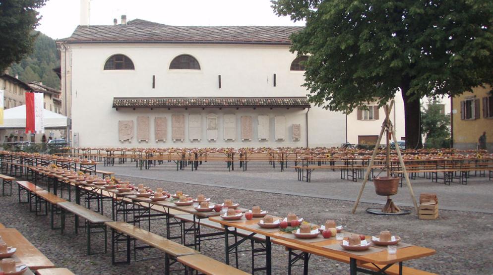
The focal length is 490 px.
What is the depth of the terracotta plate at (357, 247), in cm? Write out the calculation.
Endpoints: (341, 247), (370, 246)
True size ~ 23.2 cm
Size in the image = sqrt((370 - 341)**2 + (247 - 246)**2) = 29 px
Depth = focal length * true size / size in the image = 490 * 23.2 / 29 = 392.0 cm
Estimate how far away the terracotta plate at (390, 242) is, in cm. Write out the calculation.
Endpoints: (371, 241), (400, 240)
True size ~ 24.1 cm
Size in the image = sqrt((400 - 371)**2 + (241 - 240)**2) = 29 px
Depth = focal length * true size / size in the image = 490 * 24.1 / 29 = 407.2 cm
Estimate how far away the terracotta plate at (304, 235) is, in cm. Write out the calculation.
Endpoints: (292, 233), (319, 234)
True size ~ 24.3 cm
Size in the image = sqrt((319 - 292)**2 + (234 - 233)**2) = 27 px
Depth = focal length * true size / size in the image = 490 * 24.3 / 27 = 441.0 cm
